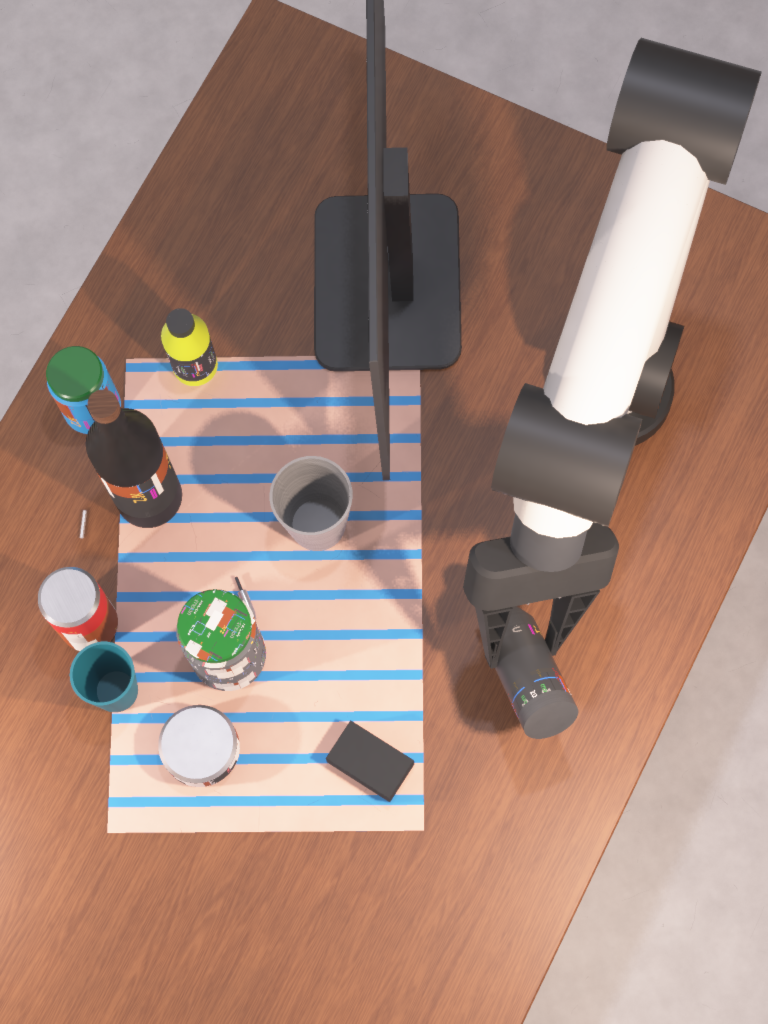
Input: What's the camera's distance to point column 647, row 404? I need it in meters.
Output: approximately 2.06 meters
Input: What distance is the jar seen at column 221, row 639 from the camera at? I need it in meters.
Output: approximately 1.98 meters
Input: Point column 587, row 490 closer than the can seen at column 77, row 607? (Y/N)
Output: Y
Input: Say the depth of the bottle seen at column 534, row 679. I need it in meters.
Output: approximately 1.95 meters
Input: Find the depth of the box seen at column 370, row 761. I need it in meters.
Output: approximately 2.06 meters
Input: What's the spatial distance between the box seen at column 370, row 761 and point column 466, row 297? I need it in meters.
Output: approximately 0.56 meters
